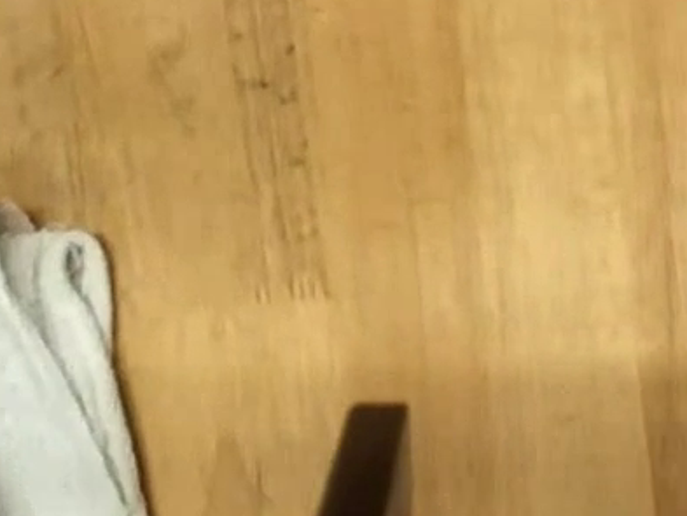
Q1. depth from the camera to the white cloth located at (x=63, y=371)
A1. 35.9 cm

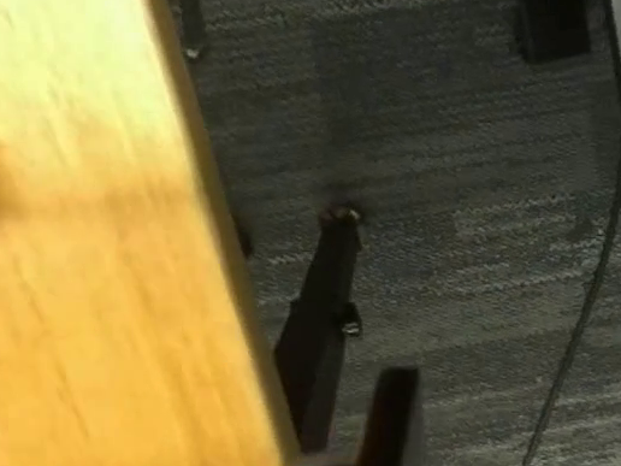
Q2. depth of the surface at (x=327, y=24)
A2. 111.2 cm

